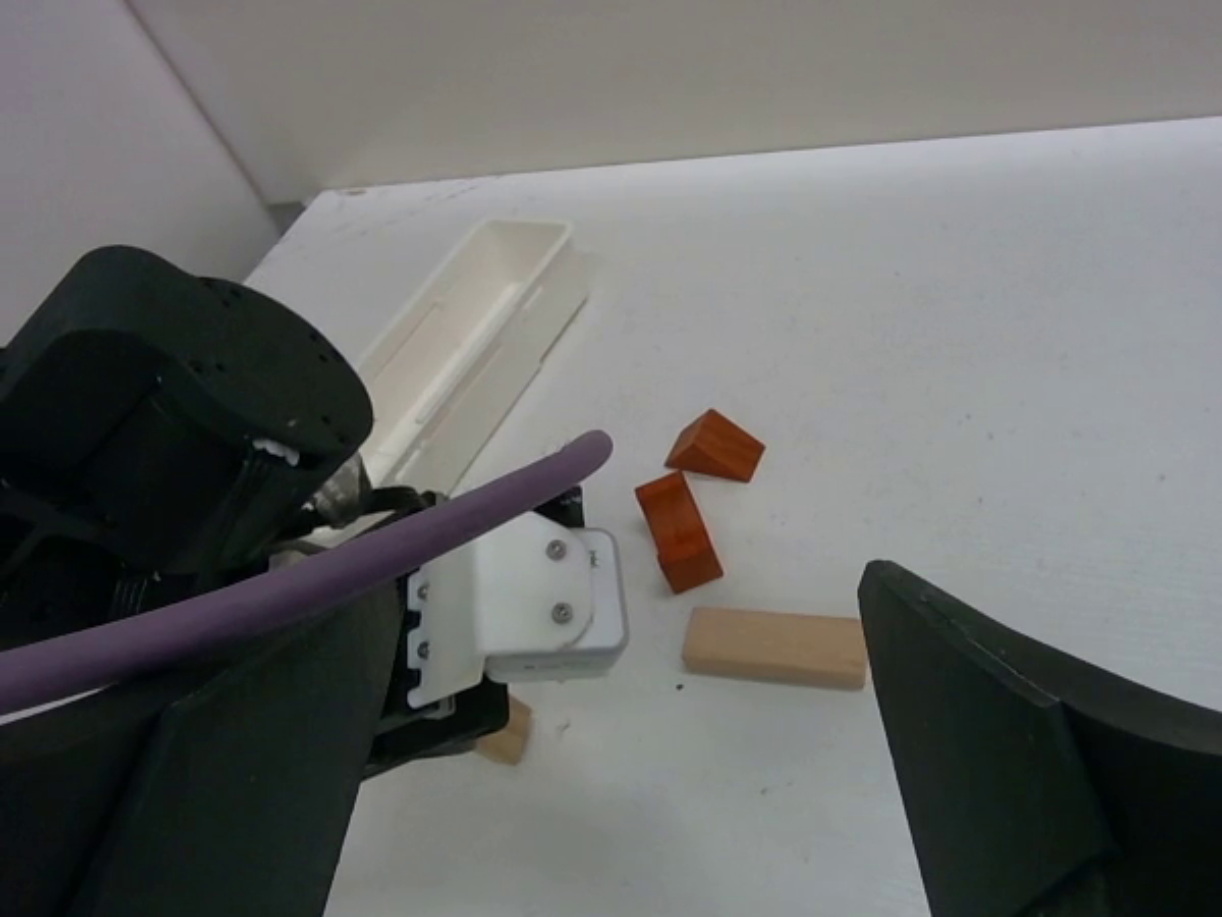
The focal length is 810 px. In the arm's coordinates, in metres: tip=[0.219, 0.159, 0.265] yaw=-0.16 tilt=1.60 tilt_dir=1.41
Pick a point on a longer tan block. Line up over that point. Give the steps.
Longer tan block: at (811, 651)
Spot straight below the gripper: (826, 911)
Offset right in the picture: about 0.011 m
Offset up in the picture: about 0.109 m
Picture right, in the arm's axes = (cos(yaw), sin(yaw)) = (cos(-0.16), sin(-0.16)) = (0.987, -0.159)
Picture up, in the arm's axes = (-sin(yaw), cos(yaw)) = (0.159, 0.987)
Move = offset right * picture right + offset up * picture up = 0.011 * (0.987, -0.159) + 0.109 * (0.159, 0.987) = (0.028, 0.106) m
Goal = tip + move = (0.219, 0.159) + (0.028, 0.106) = (0.247, 0.265) m
Distance to move = sqrt(0.028^2 + 0.106^2) = 0.110 m
Lined up before moving (within 0.02 m)? 0.110 >= 0.02, so no
